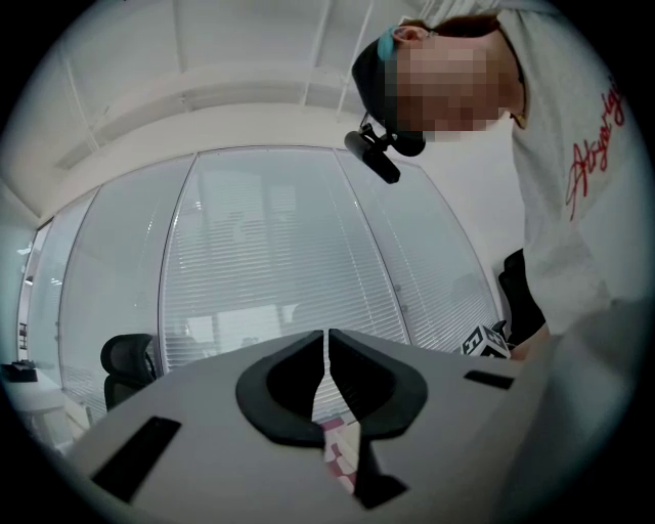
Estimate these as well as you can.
[INFO] the spot at (246, 279) depth from viewpoint: 610 mm
[INFO] lens-to-spot at (406, 194) distance: 1151 mm
[INFO] distance from camera to the spot at (230, 213): 707 mm
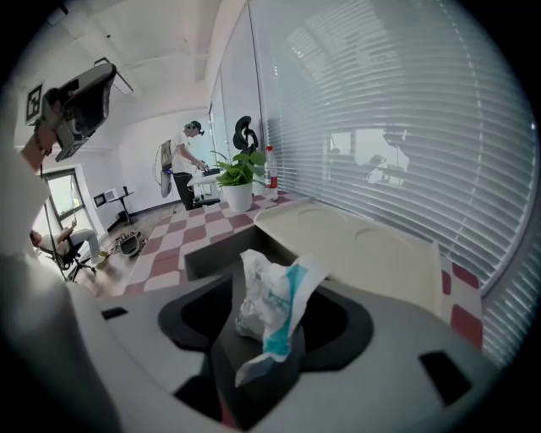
[INFO] the spot at (216, 242) depth from viewpoint: 192 mm
[INFO] lens-to-box located at (356, 246) distance: 130 mm
[INFO] distance from camera to the spot at (177, 282): 186 mm
